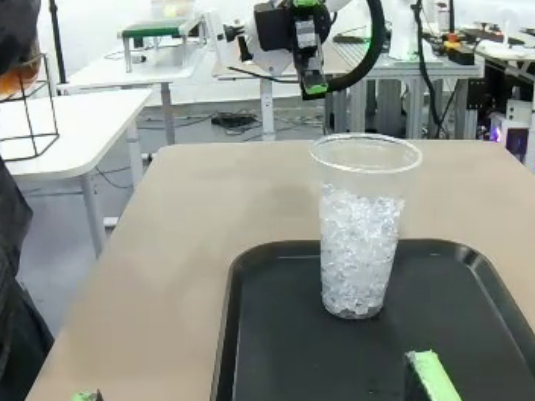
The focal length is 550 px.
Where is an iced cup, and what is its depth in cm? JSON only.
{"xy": [368, 172], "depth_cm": 39.3}
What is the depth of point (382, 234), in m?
0.429
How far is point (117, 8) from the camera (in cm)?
333.8
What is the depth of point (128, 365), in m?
0.438
